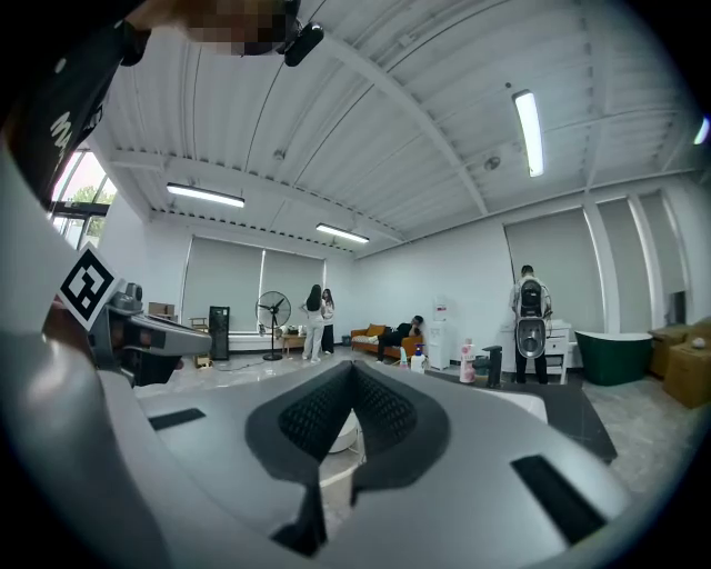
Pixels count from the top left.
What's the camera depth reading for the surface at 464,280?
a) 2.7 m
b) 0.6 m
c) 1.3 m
a
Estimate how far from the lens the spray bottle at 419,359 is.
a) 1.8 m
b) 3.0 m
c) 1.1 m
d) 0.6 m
d
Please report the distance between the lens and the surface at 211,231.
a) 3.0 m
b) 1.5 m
a
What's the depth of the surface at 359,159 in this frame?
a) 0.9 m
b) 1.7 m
b
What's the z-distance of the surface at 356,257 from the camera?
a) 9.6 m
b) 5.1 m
b
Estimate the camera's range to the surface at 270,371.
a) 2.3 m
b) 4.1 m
a
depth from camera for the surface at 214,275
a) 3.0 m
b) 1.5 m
a
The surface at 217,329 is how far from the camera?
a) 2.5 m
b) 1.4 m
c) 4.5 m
a
